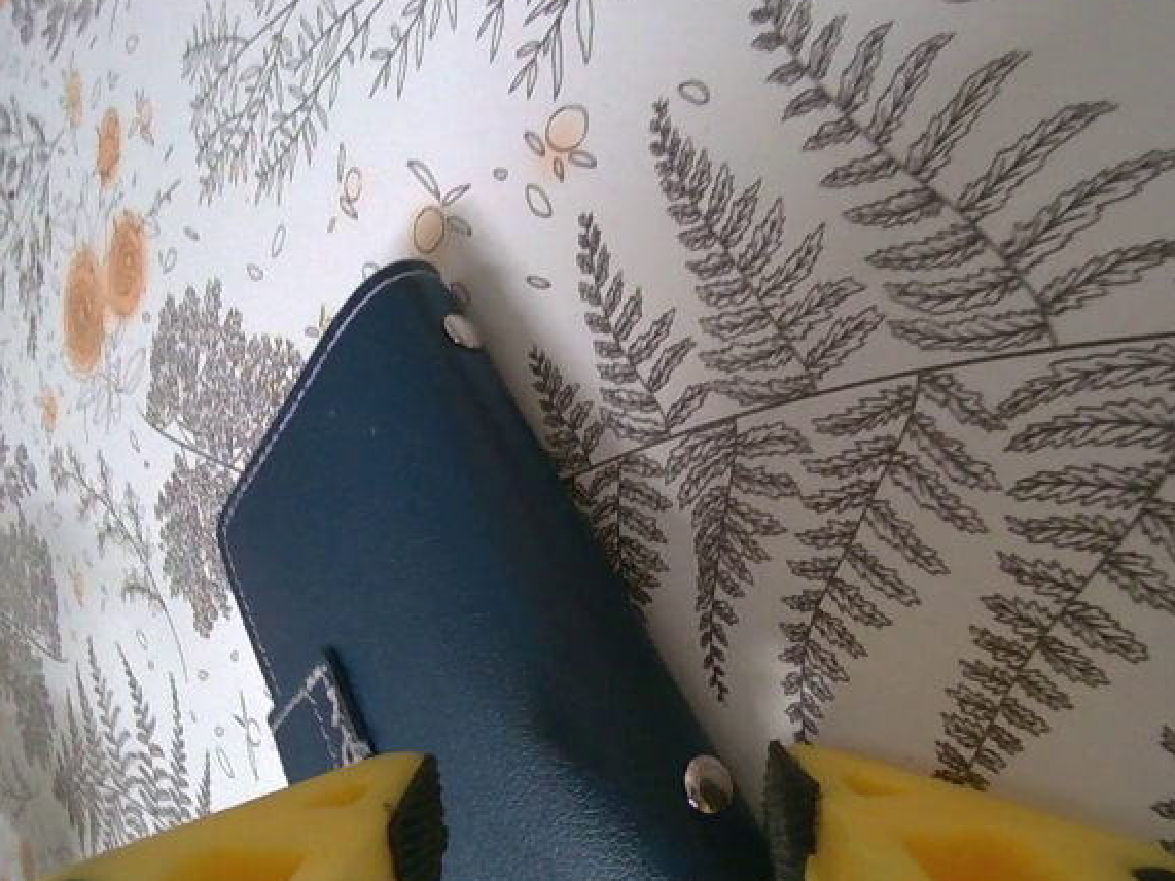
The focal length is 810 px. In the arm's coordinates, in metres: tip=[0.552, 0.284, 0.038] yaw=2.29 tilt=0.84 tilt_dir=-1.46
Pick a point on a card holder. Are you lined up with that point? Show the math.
Card holder: pixel (486, 624)
Where the gripper would land if lowered vertically: (619, 779)
Error right in the picture ≈ -0.022 m
Error up in the picture ≈ 0.016 m
Picture right, in the arm's axes = (cos(yaw), sin(yaw)) = (cos(2.29), sin(2.29)) = (-0.659, 0.752)
Picture up, in the arm's axes = (-sin(yaw), cos(yaw)) = (-0.752, -0.659)
Move = error right · picture right + error up · picture up = -0.022 · (-0.659, 0.752) + 0.016 · (-0.752, -0.659) = (0.002, -0.027) m
New position = tip + move = (0.552, 0.284) + (0.002, -0.027) = (0.554, 0.257) m
Distance to move = √(0.002² + (-0.027)²) = 0.027 m
Lined up (within 0.02 m)? 0.027 ≥ 0.02, so no
